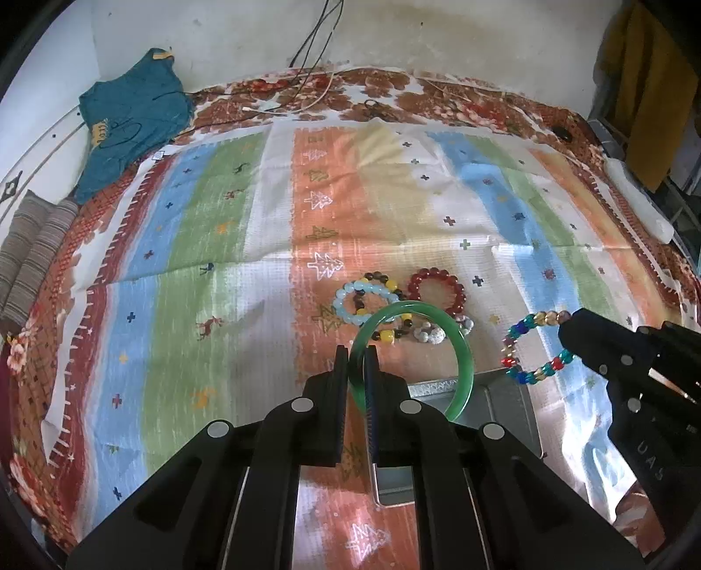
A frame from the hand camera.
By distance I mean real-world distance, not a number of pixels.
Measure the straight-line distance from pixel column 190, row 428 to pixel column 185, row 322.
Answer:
Around 124mm, point to point.
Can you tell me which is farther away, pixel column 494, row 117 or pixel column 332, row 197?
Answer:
That would be pixel column 494, row 117.
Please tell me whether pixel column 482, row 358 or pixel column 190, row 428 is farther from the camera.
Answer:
Farther: pixel column 482, row 358
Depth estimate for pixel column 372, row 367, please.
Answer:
About 102mm from the camera.
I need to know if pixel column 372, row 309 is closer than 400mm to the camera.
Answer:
Yes.
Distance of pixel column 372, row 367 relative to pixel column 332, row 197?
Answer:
Best guess: 345mm.
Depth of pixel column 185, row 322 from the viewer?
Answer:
It's roughly 268mm from the lens.
